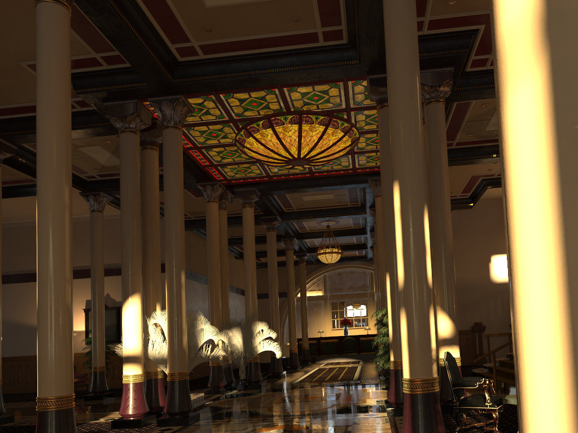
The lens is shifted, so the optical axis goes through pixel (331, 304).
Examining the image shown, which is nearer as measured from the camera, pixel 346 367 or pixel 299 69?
pixel 299 69

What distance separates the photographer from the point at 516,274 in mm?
1029

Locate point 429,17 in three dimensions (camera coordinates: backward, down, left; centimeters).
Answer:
(-753, -440, -151)

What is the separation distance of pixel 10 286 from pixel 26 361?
2.82 m

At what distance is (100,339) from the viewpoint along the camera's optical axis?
1385cm

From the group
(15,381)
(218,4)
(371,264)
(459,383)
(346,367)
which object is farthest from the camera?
(371,264)

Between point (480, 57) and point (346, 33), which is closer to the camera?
point (346, 33)

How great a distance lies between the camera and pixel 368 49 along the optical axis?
7786 mm

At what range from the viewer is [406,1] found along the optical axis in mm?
5143

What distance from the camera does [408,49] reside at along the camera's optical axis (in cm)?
511

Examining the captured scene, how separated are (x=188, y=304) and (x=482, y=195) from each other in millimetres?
12050

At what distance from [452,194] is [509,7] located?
17.3 metres

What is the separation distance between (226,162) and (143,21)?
19.5ft

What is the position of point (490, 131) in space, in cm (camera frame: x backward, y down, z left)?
(-1202, -424, -394)

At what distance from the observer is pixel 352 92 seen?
971cm

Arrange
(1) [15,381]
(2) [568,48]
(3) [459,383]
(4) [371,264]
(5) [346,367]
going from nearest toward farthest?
(2) [568,48]
(3) [459,383]
(1) [15,381]
(5) [346,367]
(4) [371,264]

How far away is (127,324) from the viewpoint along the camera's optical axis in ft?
28.7

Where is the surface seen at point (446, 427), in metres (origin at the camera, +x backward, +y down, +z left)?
(-7.05, 1.77, -1.73)

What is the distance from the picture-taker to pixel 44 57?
547 centimetres

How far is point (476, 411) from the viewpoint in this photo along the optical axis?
644 centimetres

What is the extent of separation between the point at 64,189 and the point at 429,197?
6200mm

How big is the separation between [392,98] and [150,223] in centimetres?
622
